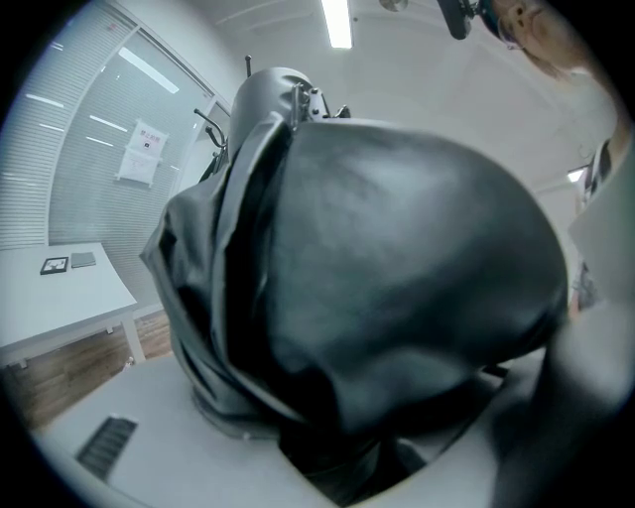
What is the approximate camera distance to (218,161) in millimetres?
428

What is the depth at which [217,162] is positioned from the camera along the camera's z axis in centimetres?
42.9

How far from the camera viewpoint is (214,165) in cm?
44.1
